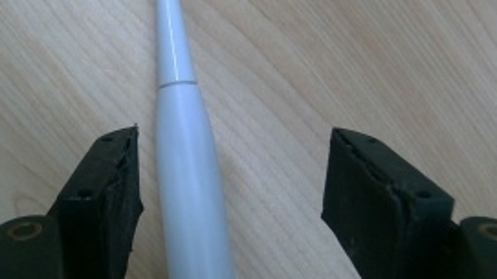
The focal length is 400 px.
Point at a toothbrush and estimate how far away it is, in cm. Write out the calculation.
Location: (200, 268)
Endpoints: (157, 135), (210, 129)
Span in the image = √((210 − 157)² + (135 − 129)²) = 53 px
True span ≈ 2.1 cm
Depth = focal length × true span / span in the image = 400 × 2.1 / 53 = 15.8 cm
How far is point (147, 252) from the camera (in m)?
0.164
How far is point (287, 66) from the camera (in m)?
0.179
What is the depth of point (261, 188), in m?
0.173
